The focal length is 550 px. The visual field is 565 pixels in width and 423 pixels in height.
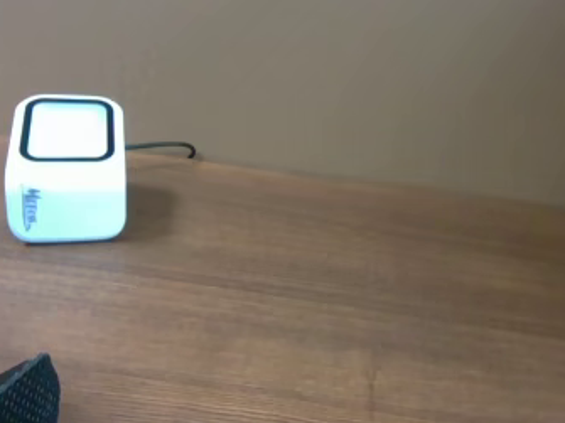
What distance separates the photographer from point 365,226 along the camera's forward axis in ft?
1.790

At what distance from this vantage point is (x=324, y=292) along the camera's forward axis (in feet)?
1.444

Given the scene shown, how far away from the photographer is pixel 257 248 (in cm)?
48.7

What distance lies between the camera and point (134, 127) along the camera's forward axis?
24.97 inches

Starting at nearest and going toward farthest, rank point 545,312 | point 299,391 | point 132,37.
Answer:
point 299,391 < point 545,312 < point 132,37

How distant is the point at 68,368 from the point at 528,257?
41.6 cm

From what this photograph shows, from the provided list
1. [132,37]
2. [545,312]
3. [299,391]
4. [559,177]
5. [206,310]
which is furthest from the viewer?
[559,177]

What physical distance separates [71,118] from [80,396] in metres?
0.257

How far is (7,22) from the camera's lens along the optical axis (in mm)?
587

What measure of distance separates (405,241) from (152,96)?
1.048 feet

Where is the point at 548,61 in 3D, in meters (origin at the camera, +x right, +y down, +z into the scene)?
(0.289, -0.162, 0.565)

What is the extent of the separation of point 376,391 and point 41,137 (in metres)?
0.336

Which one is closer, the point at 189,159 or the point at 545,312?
the point at 545,312

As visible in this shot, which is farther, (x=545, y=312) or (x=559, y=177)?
(x=559, y=177)

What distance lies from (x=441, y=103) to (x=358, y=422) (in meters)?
0.386

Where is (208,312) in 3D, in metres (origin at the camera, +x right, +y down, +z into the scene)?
(-0.053, 0.073, 0.405)

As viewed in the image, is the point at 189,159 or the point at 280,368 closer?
the point at 280,368

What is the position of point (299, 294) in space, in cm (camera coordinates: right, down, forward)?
(1.4, 6.5, 43.5)

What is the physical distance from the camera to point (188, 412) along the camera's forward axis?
32.4 centimetres

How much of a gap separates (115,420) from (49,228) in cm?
19.5

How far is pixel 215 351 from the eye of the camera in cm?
37.1

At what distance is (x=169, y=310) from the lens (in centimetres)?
40.1

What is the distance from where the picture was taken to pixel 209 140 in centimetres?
63.6
